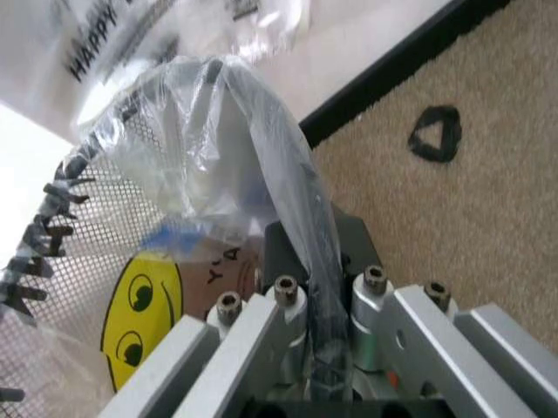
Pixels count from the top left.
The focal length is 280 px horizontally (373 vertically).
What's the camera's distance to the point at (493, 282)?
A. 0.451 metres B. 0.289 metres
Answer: B
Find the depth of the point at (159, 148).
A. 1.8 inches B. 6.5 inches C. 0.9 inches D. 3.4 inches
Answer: B
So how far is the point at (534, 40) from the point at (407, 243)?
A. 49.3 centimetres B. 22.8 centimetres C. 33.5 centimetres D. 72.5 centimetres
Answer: B
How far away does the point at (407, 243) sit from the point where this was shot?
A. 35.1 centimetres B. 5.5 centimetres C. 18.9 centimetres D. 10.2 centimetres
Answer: A
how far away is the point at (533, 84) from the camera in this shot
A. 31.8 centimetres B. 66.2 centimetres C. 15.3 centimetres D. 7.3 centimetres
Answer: A
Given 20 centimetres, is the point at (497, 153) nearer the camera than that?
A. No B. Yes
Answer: A
